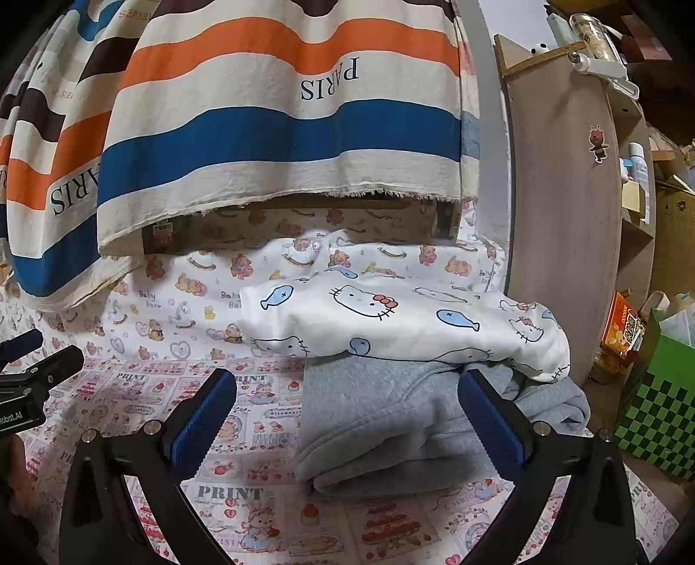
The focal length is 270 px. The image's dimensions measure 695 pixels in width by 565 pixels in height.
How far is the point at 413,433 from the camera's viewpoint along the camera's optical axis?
0.153m

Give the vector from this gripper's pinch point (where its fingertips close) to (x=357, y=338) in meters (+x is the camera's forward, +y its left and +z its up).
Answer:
(0.053, -0.006, 0.006)

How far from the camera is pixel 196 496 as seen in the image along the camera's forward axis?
5.25 inches

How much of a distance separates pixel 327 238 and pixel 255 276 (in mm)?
107

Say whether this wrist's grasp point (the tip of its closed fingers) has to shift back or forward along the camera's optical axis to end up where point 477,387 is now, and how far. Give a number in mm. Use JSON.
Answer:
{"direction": "back", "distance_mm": 40}

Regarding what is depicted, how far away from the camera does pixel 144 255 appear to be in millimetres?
283

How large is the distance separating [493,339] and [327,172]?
0.931 feet

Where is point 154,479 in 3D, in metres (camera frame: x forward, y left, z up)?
(0.041, 0.048, -0.046)

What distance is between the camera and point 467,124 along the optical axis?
0.271 meters

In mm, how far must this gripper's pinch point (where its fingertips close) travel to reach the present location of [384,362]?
67

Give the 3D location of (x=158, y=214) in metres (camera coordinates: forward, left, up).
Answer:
(0.241, 0.217, 0.090)

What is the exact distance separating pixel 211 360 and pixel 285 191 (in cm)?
24.9

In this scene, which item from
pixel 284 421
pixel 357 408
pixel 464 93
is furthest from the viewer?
pixel 464 93

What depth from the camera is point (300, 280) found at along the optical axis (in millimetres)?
215

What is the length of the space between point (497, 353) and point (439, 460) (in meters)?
0.091

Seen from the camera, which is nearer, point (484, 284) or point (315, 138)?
point (315, 138)

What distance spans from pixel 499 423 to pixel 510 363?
5.98 inches

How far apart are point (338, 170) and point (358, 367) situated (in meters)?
0.240

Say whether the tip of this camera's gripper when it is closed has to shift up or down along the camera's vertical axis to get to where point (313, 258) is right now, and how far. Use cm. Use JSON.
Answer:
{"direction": "up", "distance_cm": 8.1}

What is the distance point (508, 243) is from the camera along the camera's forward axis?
0.395 metres

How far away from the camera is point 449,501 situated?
5.52 inches

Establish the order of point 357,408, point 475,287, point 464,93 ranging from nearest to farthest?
point 357,408 → point 464,93 → point 475,287

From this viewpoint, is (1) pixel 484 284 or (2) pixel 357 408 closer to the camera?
(2) pixel 357 408

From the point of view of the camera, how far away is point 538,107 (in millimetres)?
254

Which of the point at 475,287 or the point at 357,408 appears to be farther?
the point at 475,287

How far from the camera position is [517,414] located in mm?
69

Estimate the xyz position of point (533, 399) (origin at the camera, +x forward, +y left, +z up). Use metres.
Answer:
(0.184, -0.166, -0.095)
